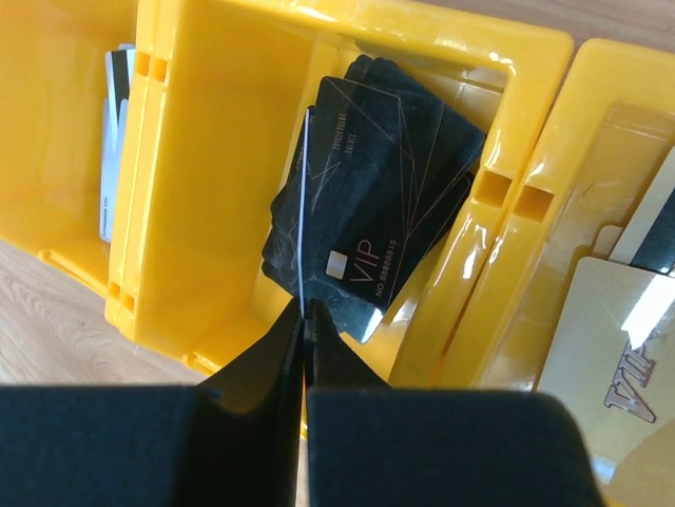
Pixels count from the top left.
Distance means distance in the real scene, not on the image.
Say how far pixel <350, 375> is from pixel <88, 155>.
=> 23.9 centimetres.
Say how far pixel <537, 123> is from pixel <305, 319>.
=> 7.3 centimetres.
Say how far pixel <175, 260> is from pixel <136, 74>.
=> 7.0 centimetres.
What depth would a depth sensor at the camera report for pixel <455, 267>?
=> 11.3 centimetres.
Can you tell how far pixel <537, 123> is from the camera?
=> 9.8 centimetres.
